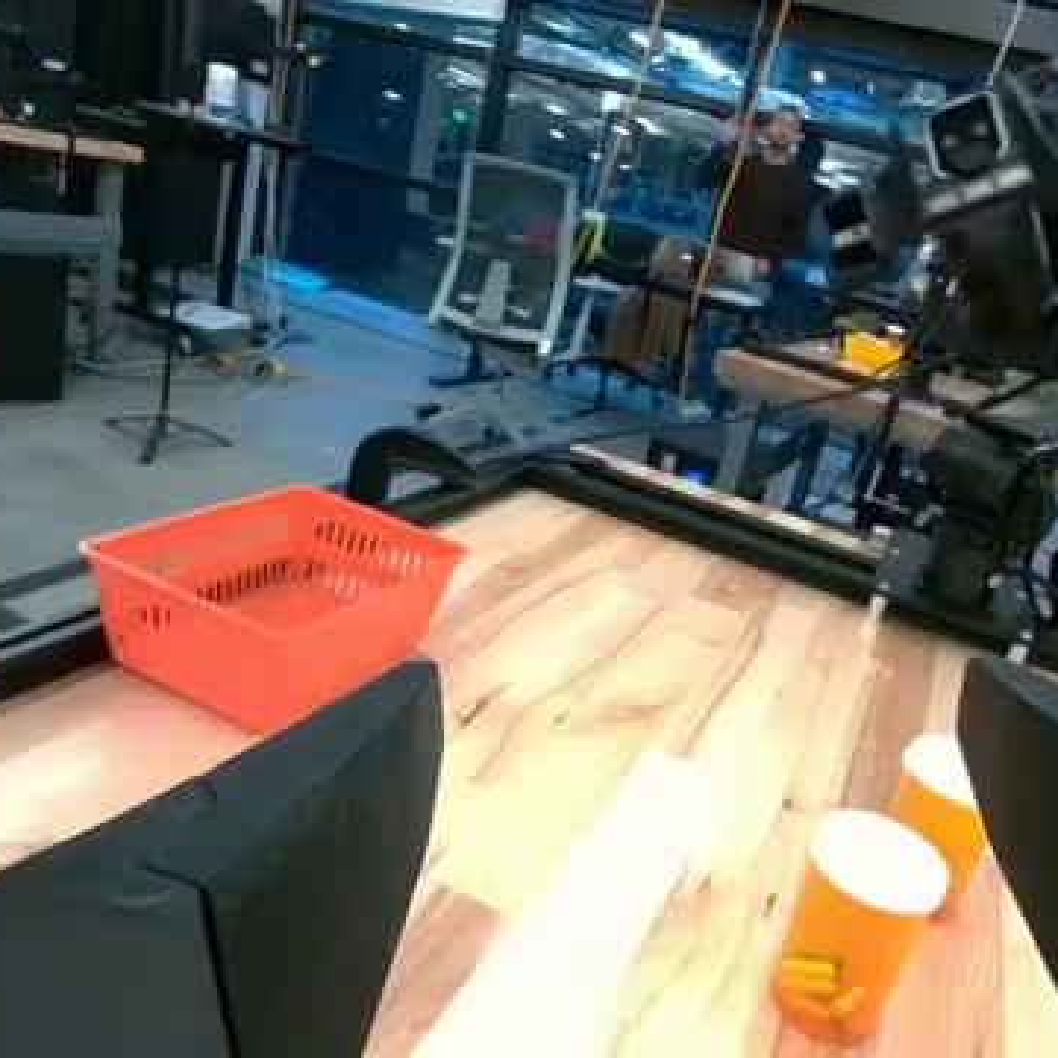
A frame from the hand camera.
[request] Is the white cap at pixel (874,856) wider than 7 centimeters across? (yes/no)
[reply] No.
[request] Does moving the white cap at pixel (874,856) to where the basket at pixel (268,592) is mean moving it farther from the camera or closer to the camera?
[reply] Farther.
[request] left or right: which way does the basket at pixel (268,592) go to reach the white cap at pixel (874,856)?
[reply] Right.
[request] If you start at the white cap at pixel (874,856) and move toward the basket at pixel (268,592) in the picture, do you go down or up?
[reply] Up.
